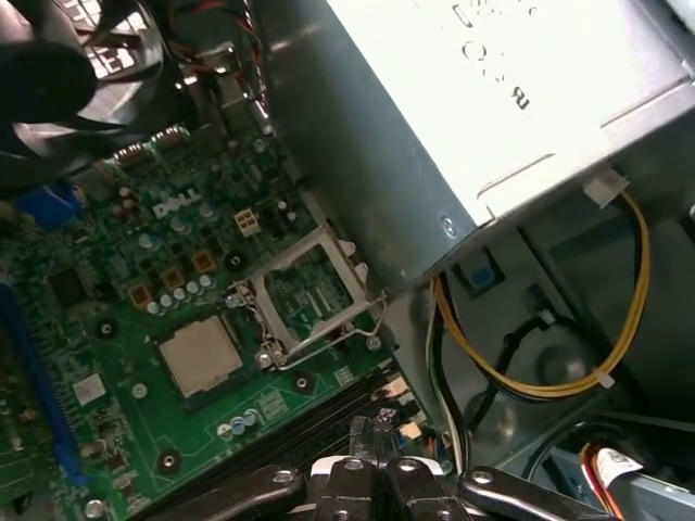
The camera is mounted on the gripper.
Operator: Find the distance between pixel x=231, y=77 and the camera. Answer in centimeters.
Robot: It's 22.4 cm away.
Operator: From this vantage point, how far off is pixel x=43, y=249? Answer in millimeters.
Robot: The depth is 231 mm.
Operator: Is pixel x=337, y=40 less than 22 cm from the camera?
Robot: Yes.
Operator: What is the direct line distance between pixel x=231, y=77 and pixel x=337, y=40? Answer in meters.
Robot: Close to 0.124 m.
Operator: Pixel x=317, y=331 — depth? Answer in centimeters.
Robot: I'd say 21.6 cm.
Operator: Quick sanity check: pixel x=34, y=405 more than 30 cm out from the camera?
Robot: No.
